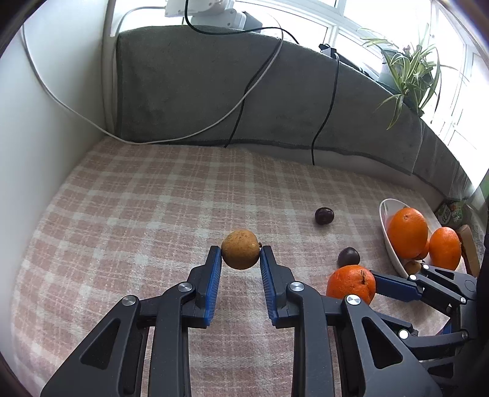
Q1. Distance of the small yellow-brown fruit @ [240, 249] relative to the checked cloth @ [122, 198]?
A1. roughly 154 mm

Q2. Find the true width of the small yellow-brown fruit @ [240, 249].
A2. roughly 27 mm

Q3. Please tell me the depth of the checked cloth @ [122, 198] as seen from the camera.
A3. roughly 183 mm

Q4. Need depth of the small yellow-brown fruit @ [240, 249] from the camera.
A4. roughly 115 mm

